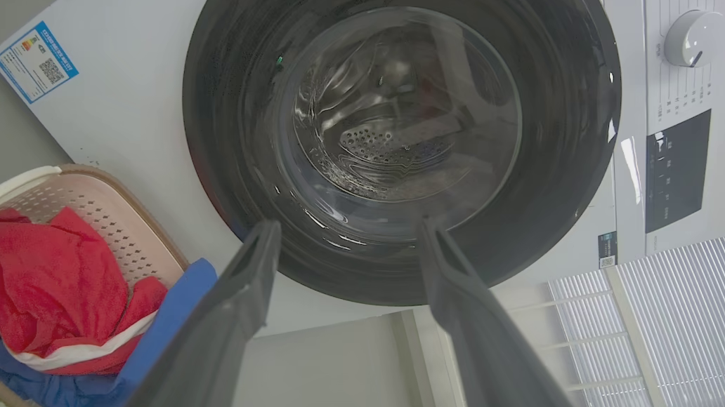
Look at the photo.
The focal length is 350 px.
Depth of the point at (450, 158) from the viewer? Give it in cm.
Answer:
45.6 cm.
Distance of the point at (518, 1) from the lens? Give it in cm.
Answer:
31.8 cm.
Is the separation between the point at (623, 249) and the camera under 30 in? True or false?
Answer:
True.
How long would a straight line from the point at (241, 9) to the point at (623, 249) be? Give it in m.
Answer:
0.580 m.
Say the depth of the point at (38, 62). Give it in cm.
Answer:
42.4 cm.
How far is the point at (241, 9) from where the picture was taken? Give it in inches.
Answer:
13.2 in.
